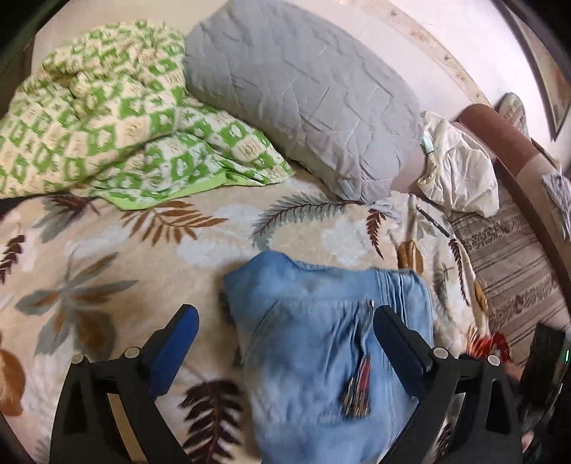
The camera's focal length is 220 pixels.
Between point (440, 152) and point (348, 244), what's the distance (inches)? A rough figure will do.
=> 21 inches
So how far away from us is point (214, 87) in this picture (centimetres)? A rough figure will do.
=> 29 centimetres
